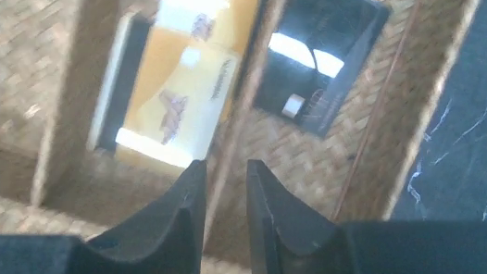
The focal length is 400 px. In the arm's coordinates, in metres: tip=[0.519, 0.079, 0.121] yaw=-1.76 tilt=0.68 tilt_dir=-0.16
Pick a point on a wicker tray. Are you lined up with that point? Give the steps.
Wicker tray: at (3, 19)
Spot straight below the gripper: (228, 118)
Offset right in the image ~ -0.132 m
Offset up in the image ~ 0.057 m
Image right, in the arm's axes = (cos(yaw), sin(yaw)) = (cos(-1.76), sin(-1.76)) = (-0.188, -0.982)
Image up, in the arm's axes = (-sin(yaw), cos(yaw)) = (0.982, -0.188)
Move = offset right * image right + offset up * image up = -0.132 * (-0.188, -0.982) + 0.057 * (0.982, -0.188) = (0.081, 0.119) m
Target = tip + move = (0.519, 0.079) + (0.081, 0.119) = (0.600, 0.198) m
Length of the move = sqrt(0.081**2 + 0.119**2) = 0.144 m
Lined up (within 0.02 m)? 0.144 >= 0.02, so no
